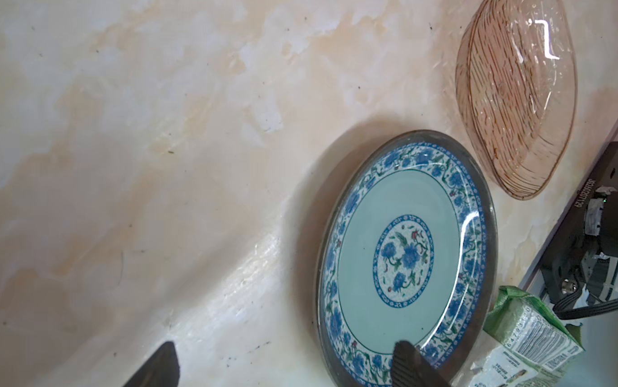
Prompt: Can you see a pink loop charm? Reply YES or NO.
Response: NO

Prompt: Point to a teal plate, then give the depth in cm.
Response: (400,254), 19.4 centimetres

